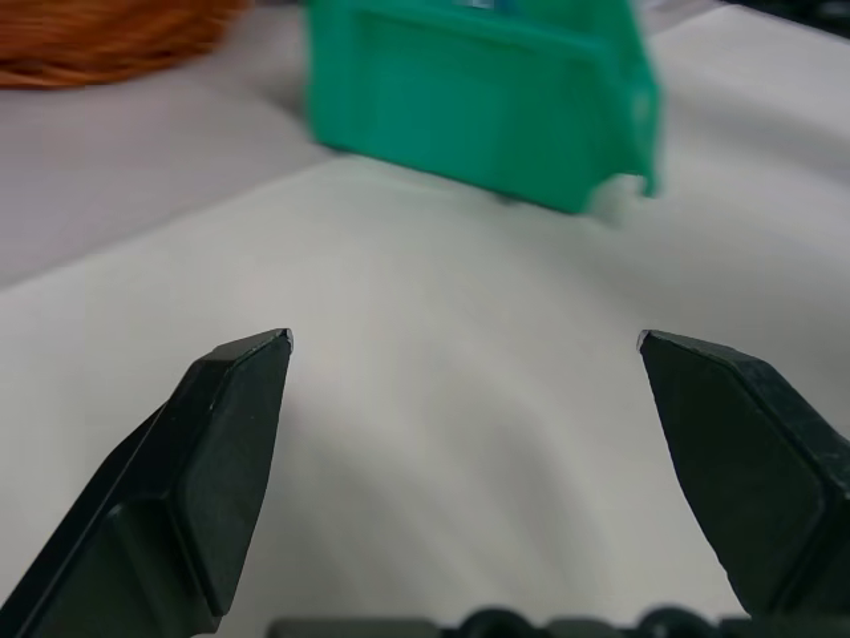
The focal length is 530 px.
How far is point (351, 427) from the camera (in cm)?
15.5
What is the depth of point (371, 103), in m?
0.233
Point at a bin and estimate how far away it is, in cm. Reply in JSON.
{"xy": [493, 93], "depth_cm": 21.1}
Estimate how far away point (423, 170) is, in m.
0.251
